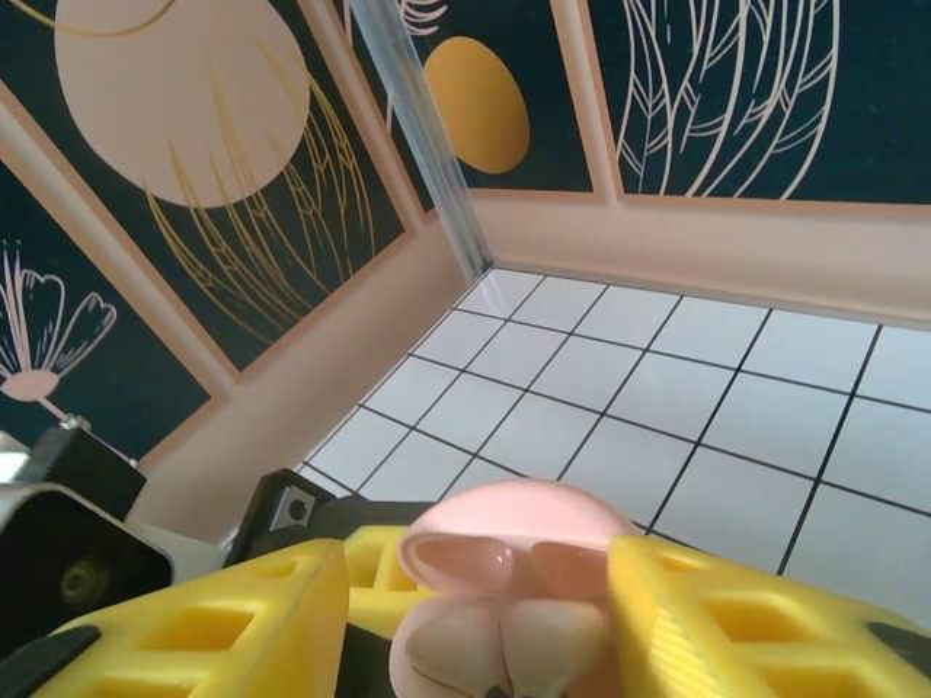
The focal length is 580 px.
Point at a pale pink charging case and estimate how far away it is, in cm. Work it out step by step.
Position in the image: (515, 538)
Edge pixels: (394, 637), (600, 500)
Span in the image = √((600 − 394)² + (637 − 500)²) = 247 px
Actual span ≈ 4.4 cm
Depth = focal length × actual span / span in the image = 580 × 4.4 / 247 = 10.3 cm
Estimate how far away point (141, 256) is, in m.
0.591
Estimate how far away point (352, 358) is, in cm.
80.9
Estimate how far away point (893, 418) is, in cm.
48.2
